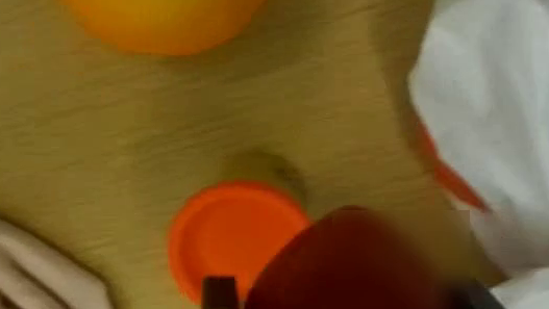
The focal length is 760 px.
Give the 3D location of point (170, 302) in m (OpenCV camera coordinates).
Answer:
(-0.046, 0.065, 0.328)

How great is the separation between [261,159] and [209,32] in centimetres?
7.5

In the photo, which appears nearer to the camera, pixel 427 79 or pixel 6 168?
pixel 427 79

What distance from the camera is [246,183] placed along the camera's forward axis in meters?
0.281

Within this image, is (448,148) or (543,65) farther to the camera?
(448,148)

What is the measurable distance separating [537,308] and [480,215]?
0.166ft

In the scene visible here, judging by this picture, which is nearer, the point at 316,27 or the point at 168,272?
the point at 316,27

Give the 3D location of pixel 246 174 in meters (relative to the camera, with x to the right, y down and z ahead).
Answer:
(-0.012, 0.008, 0.305)

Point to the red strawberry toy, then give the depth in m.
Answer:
(353, 308), 0.143 m

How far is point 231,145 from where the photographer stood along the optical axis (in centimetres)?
30.1

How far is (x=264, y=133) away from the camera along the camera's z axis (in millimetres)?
299

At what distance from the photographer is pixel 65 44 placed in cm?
29.5

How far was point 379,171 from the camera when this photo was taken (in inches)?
11.76

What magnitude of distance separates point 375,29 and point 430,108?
0.126 feet

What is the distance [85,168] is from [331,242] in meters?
0.180

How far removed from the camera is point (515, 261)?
278 millimetres

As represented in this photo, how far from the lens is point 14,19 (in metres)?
0.294

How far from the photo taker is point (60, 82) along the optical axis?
30.0 centimetres
